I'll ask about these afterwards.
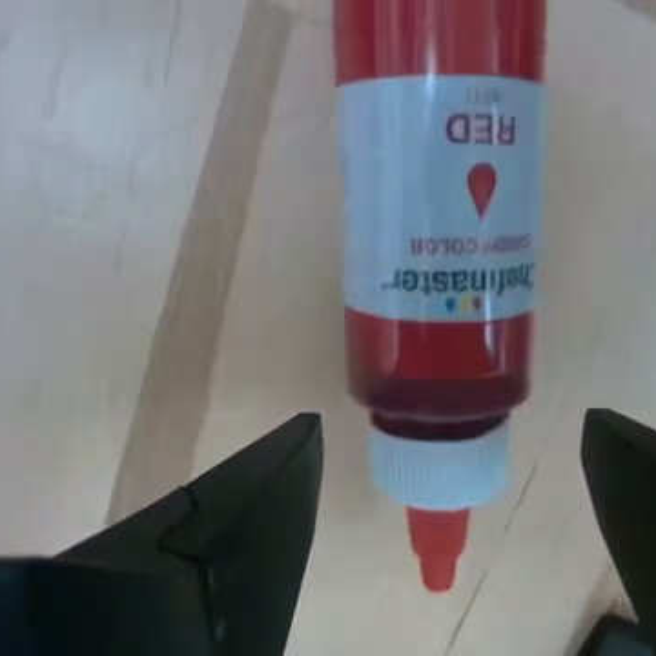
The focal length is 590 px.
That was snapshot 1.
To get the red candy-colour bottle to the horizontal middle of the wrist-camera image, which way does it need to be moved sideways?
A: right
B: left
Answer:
B
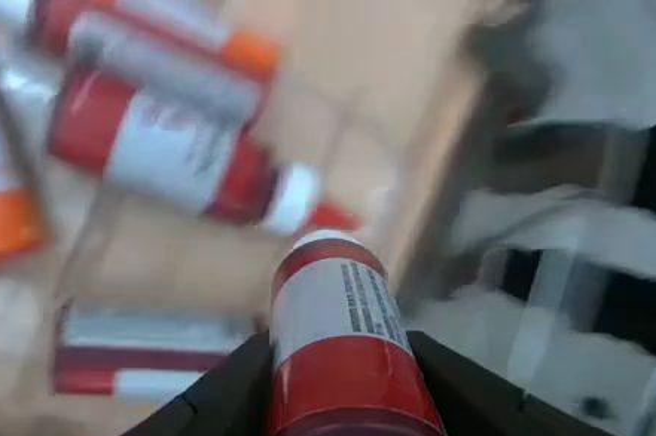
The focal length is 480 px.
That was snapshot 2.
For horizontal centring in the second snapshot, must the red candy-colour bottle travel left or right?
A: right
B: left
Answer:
A
